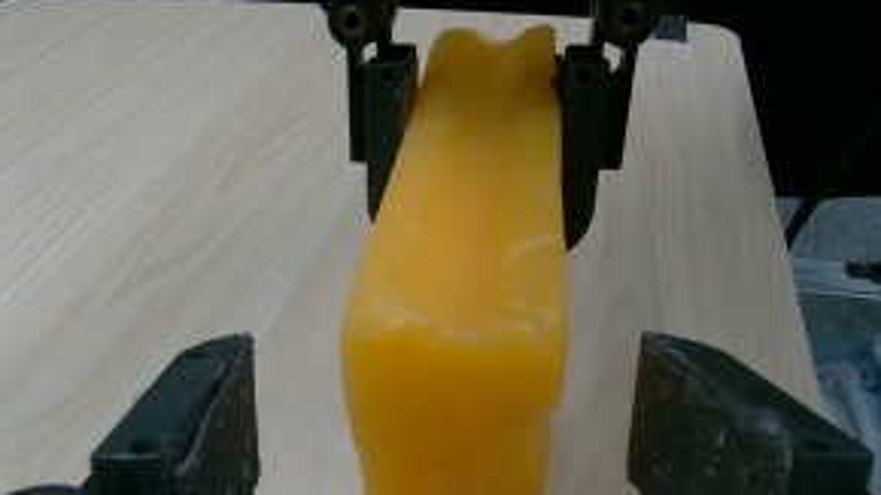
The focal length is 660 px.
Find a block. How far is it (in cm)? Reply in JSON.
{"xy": [463, 362], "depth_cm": 9.4}
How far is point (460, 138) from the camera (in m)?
0.13
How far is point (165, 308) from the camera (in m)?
0.26
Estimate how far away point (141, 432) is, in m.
0.07
